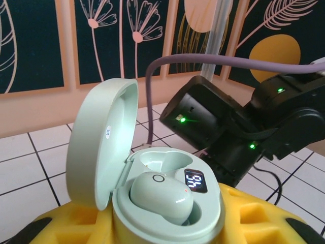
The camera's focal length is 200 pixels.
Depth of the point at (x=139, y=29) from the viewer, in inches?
25 inches
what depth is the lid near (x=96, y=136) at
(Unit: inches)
2 inches
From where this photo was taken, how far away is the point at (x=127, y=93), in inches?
4 inches
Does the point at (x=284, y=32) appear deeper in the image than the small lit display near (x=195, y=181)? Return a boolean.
true
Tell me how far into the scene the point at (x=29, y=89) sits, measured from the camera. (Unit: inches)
20 inches
